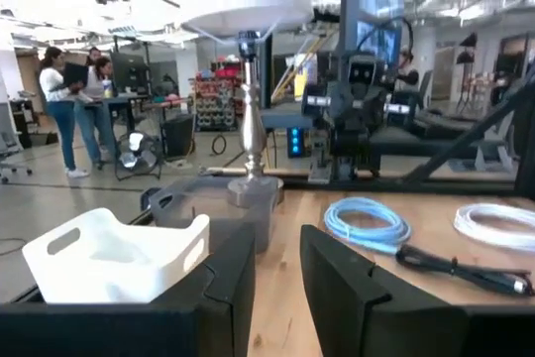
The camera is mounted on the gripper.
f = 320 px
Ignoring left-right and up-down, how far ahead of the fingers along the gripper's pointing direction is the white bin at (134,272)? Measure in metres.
0.174
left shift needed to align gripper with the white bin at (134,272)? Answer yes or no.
Yes
